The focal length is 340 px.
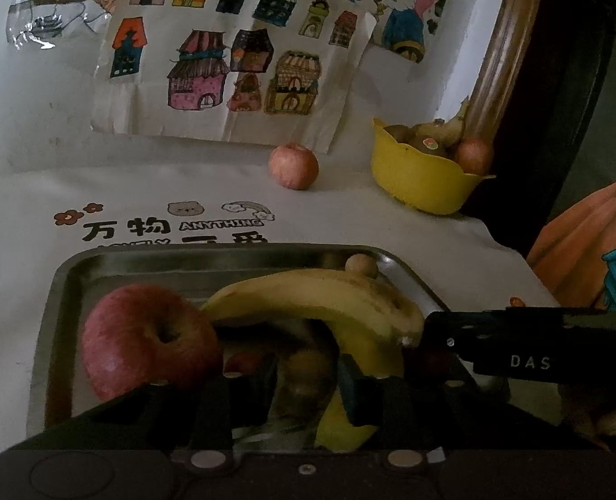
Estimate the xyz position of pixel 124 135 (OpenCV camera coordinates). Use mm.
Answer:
(-238, -156, 376)

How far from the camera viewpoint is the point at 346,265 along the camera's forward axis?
0.297 meters

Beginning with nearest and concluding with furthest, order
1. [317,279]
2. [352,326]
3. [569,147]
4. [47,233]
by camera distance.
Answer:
[352,326] → [317,279] → [47,233] → [569,147]

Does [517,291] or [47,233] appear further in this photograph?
[517,291]

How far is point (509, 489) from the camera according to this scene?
0.130 feet

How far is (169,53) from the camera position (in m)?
0.347

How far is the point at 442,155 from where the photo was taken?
0.439 metres

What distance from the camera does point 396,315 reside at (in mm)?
168

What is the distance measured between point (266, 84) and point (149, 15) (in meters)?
0.193

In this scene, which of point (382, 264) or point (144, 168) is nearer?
point (382, 264)

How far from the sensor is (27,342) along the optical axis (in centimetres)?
15.3

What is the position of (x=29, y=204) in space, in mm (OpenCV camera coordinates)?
(-300, -59, 268)

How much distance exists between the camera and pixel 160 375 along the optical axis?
12.0 cm

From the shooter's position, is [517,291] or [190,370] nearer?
[190,370]

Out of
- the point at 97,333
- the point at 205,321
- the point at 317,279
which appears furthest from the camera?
the point at 317,279

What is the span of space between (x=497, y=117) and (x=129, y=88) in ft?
1.915

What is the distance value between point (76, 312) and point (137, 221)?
132 millimetres

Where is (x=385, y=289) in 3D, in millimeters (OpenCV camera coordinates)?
(44, 22, 188)

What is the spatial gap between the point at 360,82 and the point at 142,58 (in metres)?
0.339

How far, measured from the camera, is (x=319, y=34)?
42.3cm

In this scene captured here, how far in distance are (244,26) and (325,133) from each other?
22.5 cm

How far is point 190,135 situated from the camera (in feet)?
1.372

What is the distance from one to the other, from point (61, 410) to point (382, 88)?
0.602 meters
